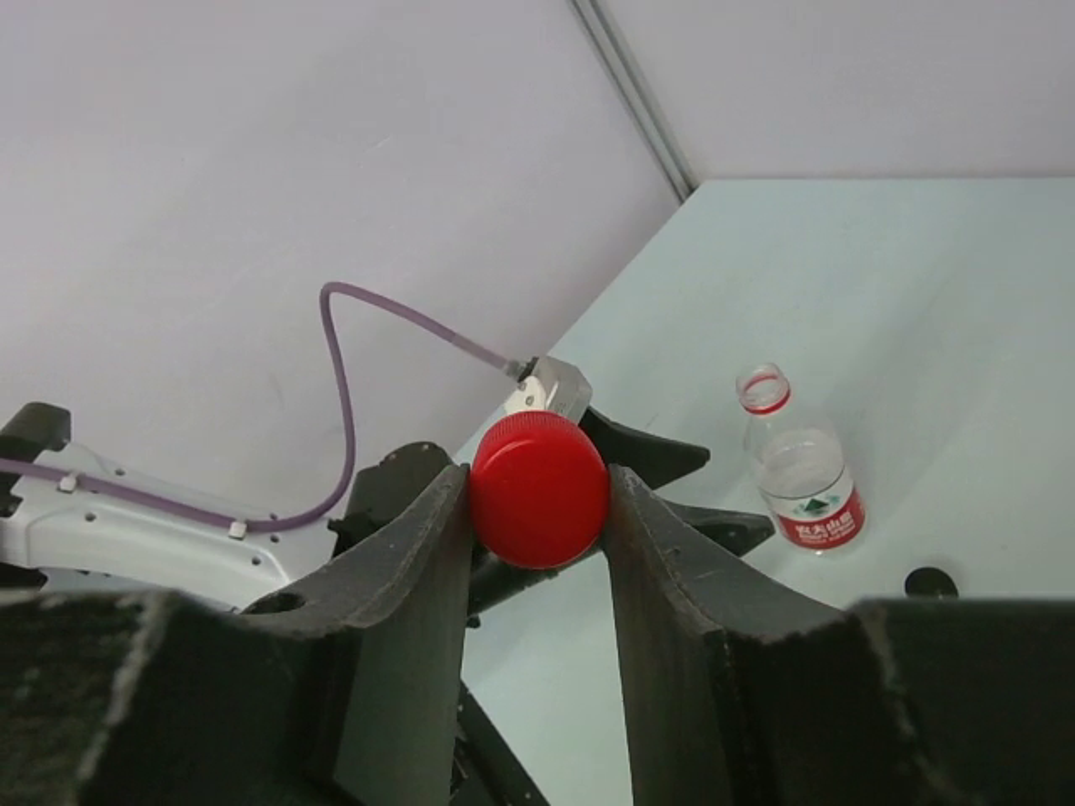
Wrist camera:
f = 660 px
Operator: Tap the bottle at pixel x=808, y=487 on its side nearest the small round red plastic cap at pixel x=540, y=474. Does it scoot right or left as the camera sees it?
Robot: Right.
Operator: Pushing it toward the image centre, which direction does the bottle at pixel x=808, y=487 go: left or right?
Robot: Left.
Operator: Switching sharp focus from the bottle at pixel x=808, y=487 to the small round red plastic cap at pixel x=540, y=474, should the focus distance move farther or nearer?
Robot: Nearer.
